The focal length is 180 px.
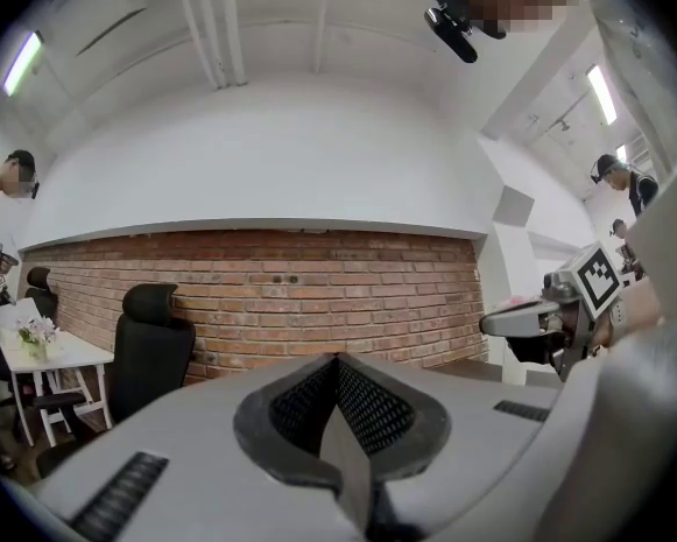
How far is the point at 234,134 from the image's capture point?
0.766 m

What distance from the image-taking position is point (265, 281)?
2.462 ft

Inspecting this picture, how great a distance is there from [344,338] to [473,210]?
3.375 ft

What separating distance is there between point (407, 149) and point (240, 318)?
1.274m

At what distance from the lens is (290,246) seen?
80.7cm

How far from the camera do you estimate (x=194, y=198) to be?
25.50 inches

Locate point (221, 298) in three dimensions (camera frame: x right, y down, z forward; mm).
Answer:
(-522, 130, 701)

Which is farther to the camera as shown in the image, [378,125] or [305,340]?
[378,125]

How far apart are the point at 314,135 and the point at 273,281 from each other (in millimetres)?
820

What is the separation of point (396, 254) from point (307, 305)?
514 mm

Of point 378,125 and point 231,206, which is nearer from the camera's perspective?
point 231,206

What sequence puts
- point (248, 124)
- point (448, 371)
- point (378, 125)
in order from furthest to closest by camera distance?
1. point (378, 125)
2. point (248, 124)
3. point (448, 371)

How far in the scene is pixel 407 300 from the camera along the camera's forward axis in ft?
2.719

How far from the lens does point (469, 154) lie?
87.8 cm

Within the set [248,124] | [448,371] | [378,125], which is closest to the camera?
[448,371]

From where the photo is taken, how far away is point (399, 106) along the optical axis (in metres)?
1.002

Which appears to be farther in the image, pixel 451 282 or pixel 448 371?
pixel 451 282

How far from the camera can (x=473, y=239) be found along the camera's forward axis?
36.70 inches

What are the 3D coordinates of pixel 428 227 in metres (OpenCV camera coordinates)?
(0.446, -0.211, 0.803)

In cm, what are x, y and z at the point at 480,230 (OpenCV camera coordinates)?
(82.7, -22.9, 84.6)

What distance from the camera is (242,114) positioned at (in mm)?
817

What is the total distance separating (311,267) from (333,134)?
76.6 centimetres

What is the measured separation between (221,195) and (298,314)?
2.116ft
